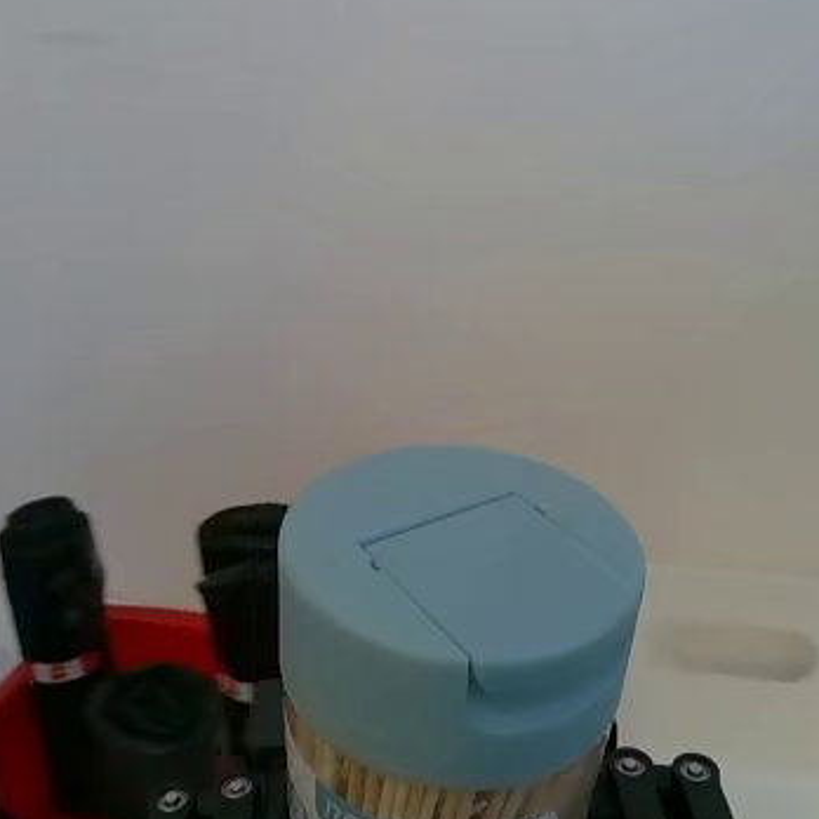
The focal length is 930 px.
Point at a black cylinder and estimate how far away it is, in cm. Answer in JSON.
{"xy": [45, 544], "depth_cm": 39.1}
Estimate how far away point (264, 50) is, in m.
0.460
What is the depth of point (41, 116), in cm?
50.3
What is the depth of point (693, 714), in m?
0.463
